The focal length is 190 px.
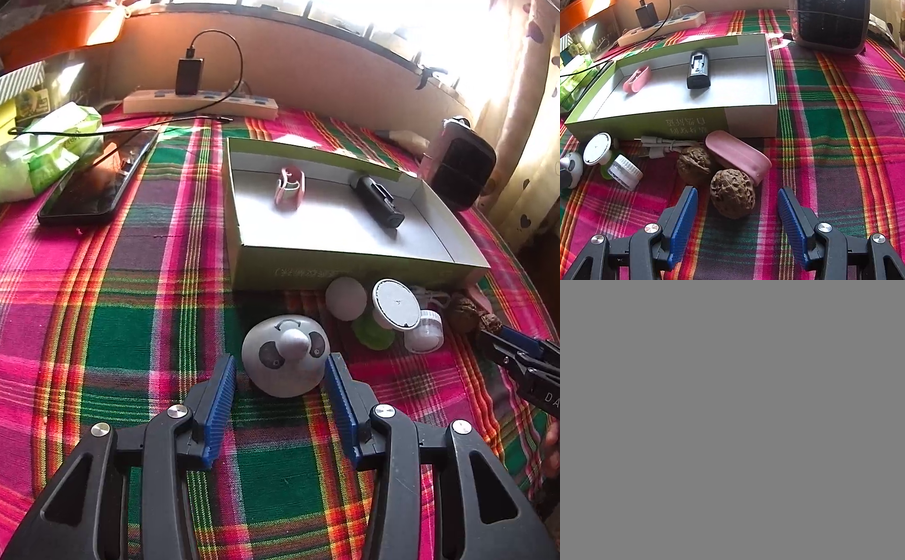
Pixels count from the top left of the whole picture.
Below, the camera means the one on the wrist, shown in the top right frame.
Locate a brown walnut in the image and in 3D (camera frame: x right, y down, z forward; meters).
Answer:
(732, 196), at (0.000, 0.031, 0.103)

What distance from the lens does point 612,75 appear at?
0.250 m

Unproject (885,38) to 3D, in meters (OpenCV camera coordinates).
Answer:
(0.330, -0.224, 0.273)

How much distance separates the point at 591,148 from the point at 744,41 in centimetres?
21.5

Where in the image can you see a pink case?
(738, 156)

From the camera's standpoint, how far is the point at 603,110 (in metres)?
0.225

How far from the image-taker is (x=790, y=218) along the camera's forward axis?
87mm

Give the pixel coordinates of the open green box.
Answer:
(643,123)

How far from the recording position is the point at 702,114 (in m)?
0.140

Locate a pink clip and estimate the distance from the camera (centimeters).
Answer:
[637, 78], 22.8 centimeters

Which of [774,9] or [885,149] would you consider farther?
[774,9]

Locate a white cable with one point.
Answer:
(664, 145)

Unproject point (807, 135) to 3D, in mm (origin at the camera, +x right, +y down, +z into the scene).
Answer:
(63, -4, 153)

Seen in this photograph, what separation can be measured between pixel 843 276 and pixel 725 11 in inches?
23.90

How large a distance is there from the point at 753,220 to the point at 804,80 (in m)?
0.163

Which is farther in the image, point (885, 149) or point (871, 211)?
point (885, 149)

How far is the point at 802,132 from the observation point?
0.511 ft

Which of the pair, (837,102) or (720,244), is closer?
(720,244)

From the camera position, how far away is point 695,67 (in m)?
0.208

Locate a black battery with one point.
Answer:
[697, 72]

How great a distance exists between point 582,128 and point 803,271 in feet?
0.804

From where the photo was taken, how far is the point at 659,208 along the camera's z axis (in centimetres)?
13.0

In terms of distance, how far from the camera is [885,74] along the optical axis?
0.199 m
